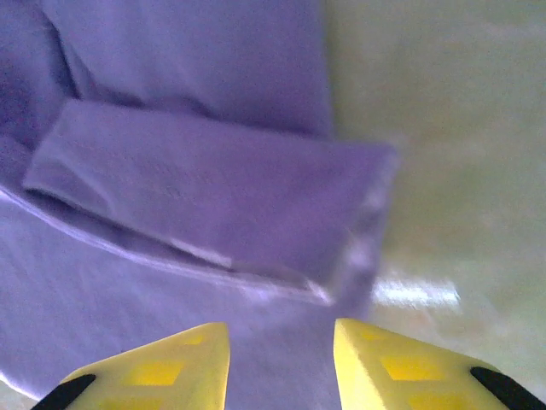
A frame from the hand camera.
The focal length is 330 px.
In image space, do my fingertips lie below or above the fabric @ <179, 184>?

below

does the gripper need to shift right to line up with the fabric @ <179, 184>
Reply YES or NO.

NO

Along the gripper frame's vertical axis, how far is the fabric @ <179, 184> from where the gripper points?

up: 3.7 centimetres

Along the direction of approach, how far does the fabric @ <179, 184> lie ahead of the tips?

2.3 centimetres

